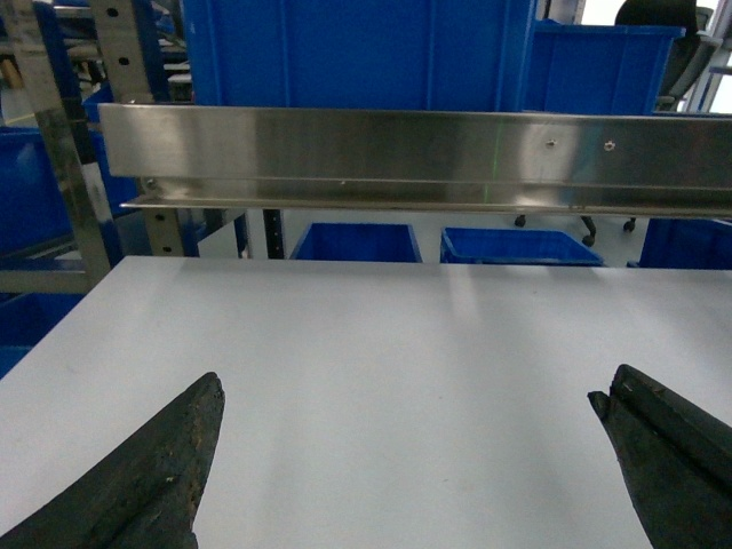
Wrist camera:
Compared with the surface at (x=319, y=518), is the steel post near (x=63, y=149) farther from the camera? -> yep
farther from camera: the surface at (x=300, y=44) or the surface at (x=630, y=476)? -> the surface at (x=300, y=44)
Give the range difference of the surface at (x=659, y=164) relative to the surface at (x=54, y=528). -> 40.0 cm
which is deeper the surface at (x=534, y=286) or the surface at (x=389, y=332) -> the surface at (x=534, y=286)
I'd like to know the distance between the steel post near (x=63, y=149) and the surface at (x=659, y=164). -> 67.9 cm
